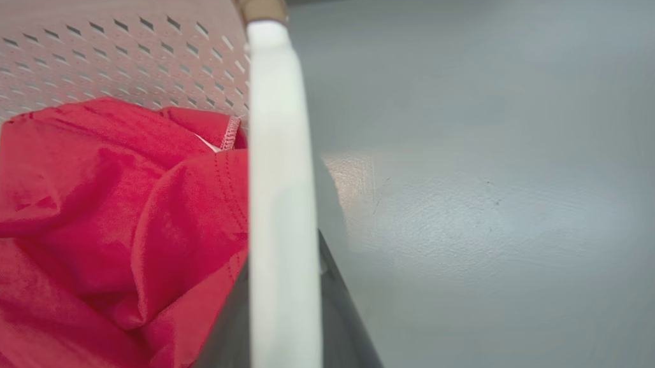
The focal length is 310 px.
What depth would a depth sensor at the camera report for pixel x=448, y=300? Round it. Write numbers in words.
Nineteen centimetres.
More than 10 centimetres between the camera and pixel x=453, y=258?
Yes.
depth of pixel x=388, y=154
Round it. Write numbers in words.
Twenty-one centimetres.
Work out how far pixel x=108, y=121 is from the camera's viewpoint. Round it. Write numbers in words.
Seventeen centimetres.
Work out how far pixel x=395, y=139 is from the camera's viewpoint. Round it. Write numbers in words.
Twenty-one centimetres.
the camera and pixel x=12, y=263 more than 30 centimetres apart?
No.
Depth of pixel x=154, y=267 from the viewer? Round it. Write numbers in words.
Fourteen centimetres.
